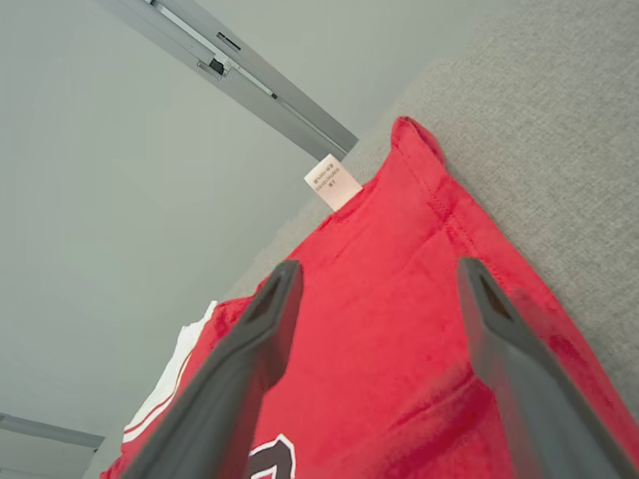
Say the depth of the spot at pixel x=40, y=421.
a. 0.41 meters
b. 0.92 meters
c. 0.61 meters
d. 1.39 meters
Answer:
b
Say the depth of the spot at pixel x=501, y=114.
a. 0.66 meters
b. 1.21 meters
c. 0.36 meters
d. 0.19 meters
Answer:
d
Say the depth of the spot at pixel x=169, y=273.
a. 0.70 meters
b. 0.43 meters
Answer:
a
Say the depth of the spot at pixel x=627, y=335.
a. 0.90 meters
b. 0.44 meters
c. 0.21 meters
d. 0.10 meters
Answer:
d
